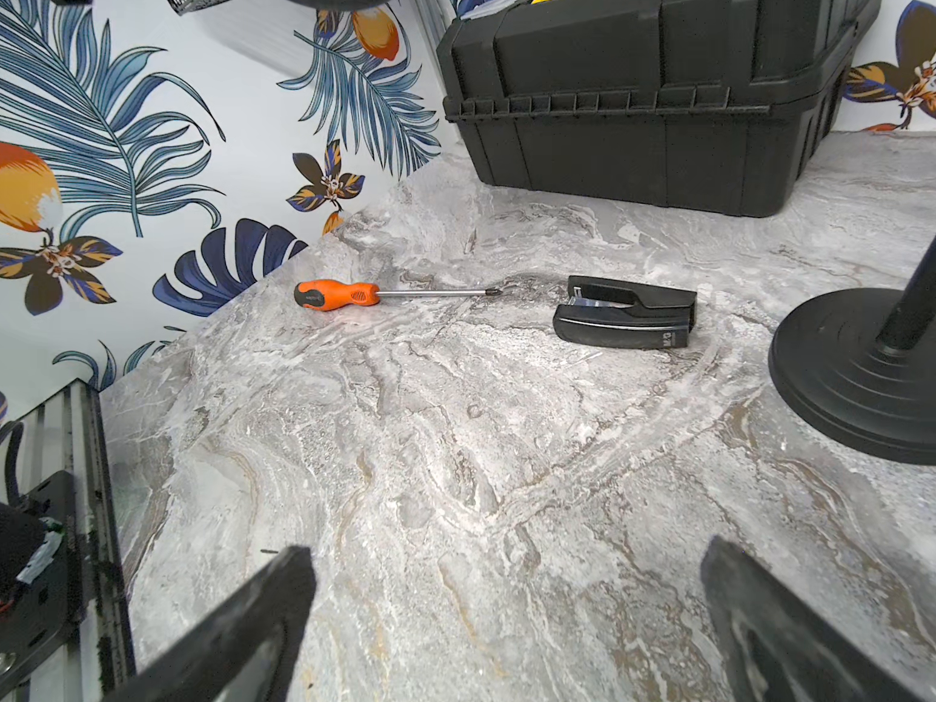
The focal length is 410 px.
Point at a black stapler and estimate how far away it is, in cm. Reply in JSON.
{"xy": [627, 315], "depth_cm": 30.4}
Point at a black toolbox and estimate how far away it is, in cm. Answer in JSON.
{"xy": [663, 93], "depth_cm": 34.5}
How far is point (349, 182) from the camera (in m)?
0.735
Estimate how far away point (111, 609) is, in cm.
29.2
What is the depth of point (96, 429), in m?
0.459
